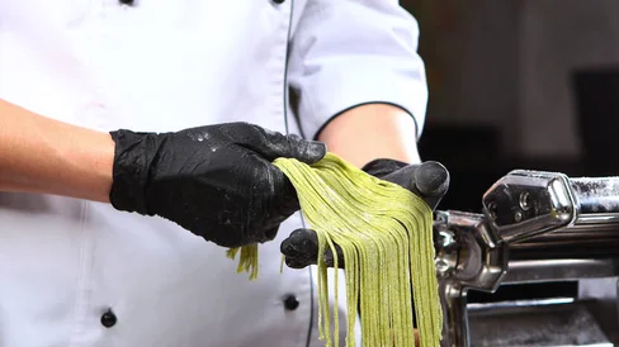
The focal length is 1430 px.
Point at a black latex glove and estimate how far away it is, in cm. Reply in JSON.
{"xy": [209, 179], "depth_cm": 98.3}
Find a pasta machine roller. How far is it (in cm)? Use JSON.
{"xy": [565, 257], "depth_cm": 113.0}
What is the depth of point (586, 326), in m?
1.18
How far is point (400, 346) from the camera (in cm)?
98.5
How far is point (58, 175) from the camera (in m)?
1.01
